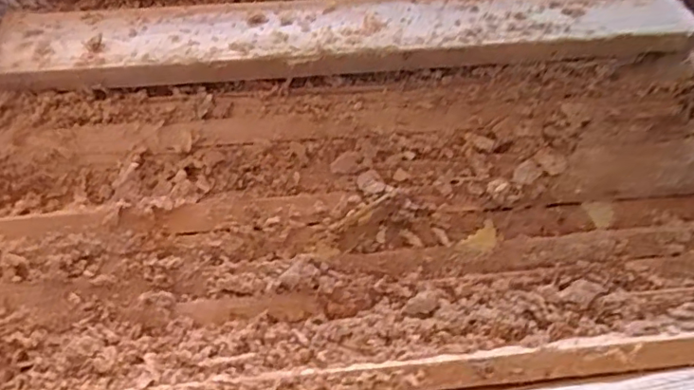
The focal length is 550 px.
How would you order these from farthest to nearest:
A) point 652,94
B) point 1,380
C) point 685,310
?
1. point 652,94
2. point 685,310
3. point 1,380

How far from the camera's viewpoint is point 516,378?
0.339 meters

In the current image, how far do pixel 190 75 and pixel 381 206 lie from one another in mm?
157

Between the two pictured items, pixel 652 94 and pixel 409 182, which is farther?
pixel 652 94

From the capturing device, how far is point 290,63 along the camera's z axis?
0.372 metres

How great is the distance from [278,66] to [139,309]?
0.602 feet

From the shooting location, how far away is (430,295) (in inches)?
14.07

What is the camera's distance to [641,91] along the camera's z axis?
16.68 inches

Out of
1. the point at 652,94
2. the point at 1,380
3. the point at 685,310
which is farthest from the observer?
the point at 652,94

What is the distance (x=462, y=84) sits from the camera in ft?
1.320

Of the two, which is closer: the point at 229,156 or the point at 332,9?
the point at 229,156

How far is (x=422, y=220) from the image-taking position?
37.3 cm

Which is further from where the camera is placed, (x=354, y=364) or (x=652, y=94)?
(x=652, y=94)

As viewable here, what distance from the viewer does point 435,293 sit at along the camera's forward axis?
359 mm

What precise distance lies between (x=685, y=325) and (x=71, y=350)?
0.386 metres

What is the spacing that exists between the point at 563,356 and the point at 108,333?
0.918ft

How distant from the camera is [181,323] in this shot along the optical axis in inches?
13.27

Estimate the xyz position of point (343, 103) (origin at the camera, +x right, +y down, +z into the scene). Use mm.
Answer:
(-3, -65, 388)

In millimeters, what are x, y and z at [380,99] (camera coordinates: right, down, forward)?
(24, -69, 394)

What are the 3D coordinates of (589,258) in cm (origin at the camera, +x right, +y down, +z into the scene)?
(16.6, 4.4, 38.3)

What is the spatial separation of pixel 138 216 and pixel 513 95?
27.7 centimetres

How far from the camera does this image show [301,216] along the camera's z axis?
361 mm

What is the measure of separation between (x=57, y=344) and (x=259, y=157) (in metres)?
0.171
